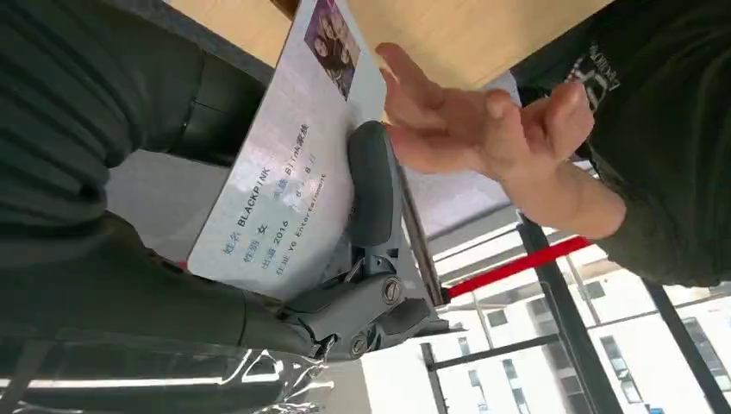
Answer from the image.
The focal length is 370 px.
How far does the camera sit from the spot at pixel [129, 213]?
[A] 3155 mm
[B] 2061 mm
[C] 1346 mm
B
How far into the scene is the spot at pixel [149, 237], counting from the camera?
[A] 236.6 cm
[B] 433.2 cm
A
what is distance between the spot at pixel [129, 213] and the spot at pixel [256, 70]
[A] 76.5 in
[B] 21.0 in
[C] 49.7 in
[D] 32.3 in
C
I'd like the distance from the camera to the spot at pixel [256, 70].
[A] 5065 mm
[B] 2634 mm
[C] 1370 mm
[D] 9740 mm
C
